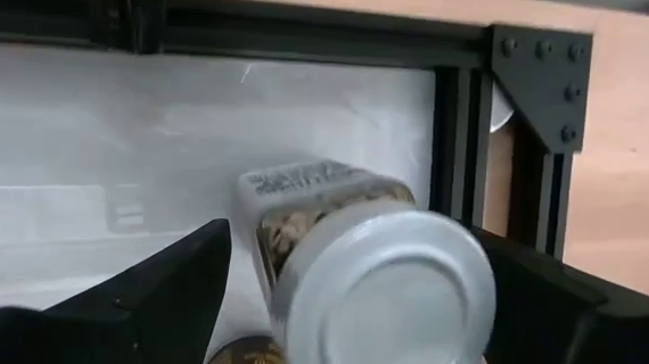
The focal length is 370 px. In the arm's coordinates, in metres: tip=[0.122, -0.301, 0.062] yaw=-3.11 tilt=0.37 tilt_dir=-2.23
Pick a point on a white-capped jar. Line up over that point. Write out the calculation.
White-capped jar: at (358, 258)
Where the gripper would land: (338, 233)
Gap right in the picture ≈ -0.004 m
Gap up in the picture ≈ 0.000 m
Picture right, in the arm's axes = (cos(yaw), sin(yaw)) = (cos(-3.11), sin(-3.11)) = (-1.000, -0.032)
Picture up, in the arm's axes = (-sin(yaw), cos(yaw)) = (0.032, -1.000)
Move = gap right × picture right + gap up × picture up = -0.004 × (-1.000, -0.032) + 0.000 × (0.032, -1.000) = (0.004, 0.000) m
New position = tip + move = (0.122, -0.301) + (0.004, 0.000) = (0.126, -0.301) m
Distance to move = √(0.004² + 0.000²) = 0.004 m
Already lined up (within 0.02 m)? 0.004 < 0.02, so yes
